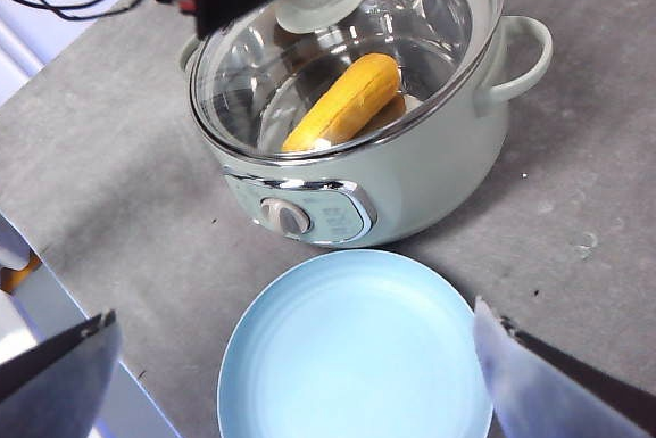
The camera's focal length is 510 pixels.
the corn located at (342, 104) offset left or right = 3.5cm right
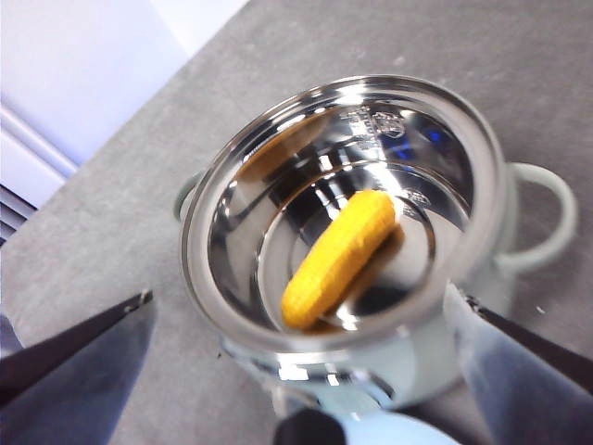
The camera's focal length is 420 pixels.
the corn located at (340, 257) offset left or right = 2.9cm right
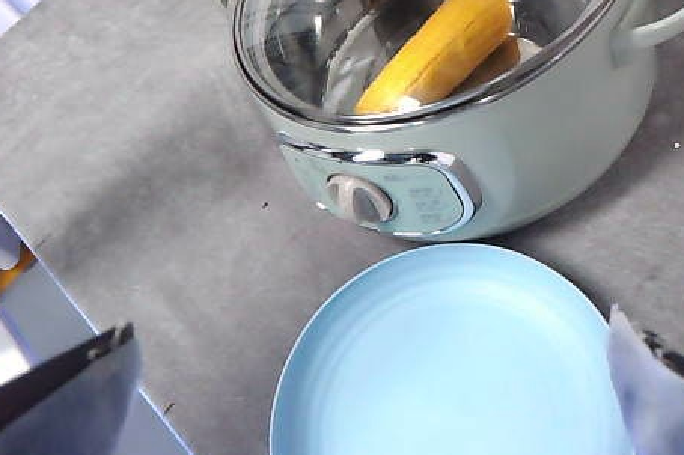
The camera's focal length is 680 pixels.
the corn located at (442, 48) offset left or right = 3.9cm right
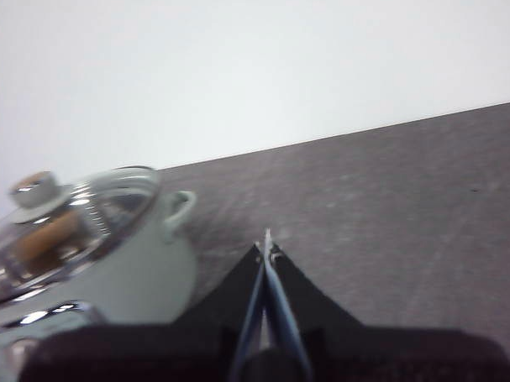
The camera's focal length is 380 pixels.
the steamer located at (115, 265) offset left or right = 13.6cm left
